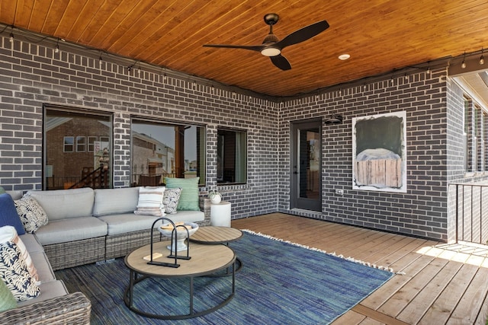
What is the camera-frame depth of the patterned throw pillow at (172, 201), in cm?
404.3
